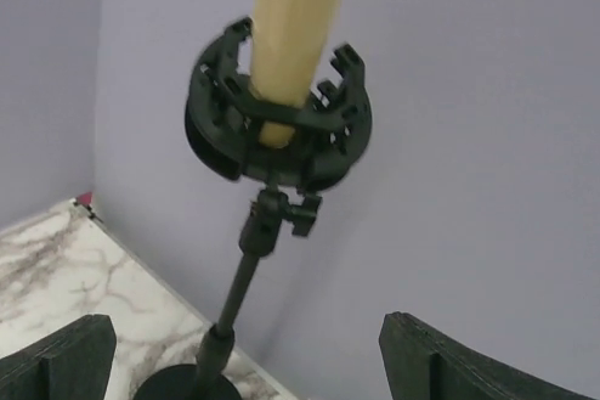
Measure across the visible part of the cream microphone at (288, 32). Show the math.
True size ≈ 3.2 cm
Opposite edges: (253, 28), (325, 38)
Size in the image = √((325 − 253)² + (38 − 28)²) = 73 px
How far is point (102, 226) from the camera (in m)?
0.595
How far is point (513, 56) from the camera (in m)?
0.279
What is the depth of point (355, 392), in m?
0.485
